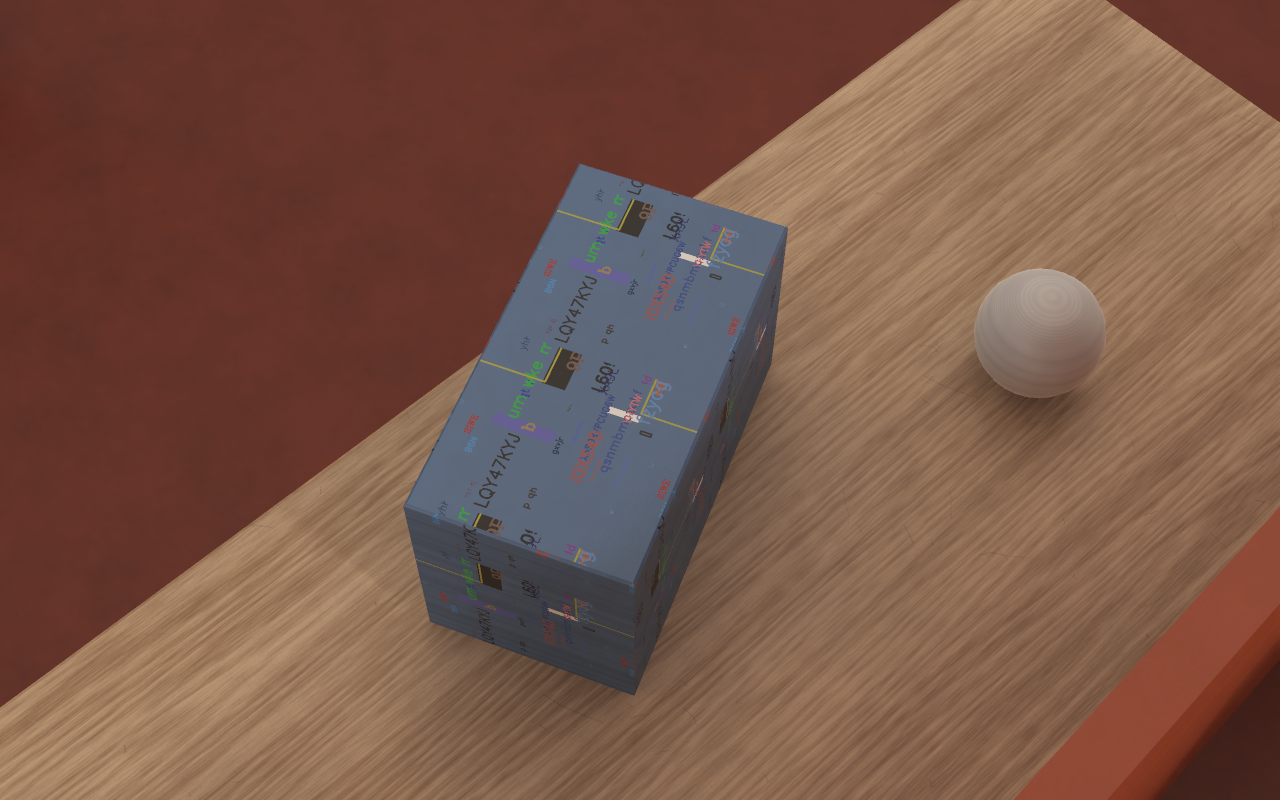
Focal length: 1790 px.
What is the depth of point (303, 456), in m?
1.46
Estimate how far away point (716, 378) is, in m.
0.48
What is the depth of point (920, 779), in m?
0.50
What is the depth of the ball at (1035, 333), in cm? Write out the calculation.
Real size ~ 3.9 cm
Endpoints: (974, 333), (1105, 333)
Size in pixels = 1105 - 974 = 131 px
Distance = focal length * real size / size in pixels = 1790 * 3.9 / 131 = 53.3 cm
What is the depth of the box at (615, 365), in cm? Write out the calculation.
Real size ~ 13.9 cm
Endpoints: (500, 646), (685, 196)
Size in pixels = sqrt((685 - 500)**2 + (646 - 196)**2) = 487 px
Distance = focal length * real size / size in pixels = 1790 * 13.9 / 487 = 51.1 cm
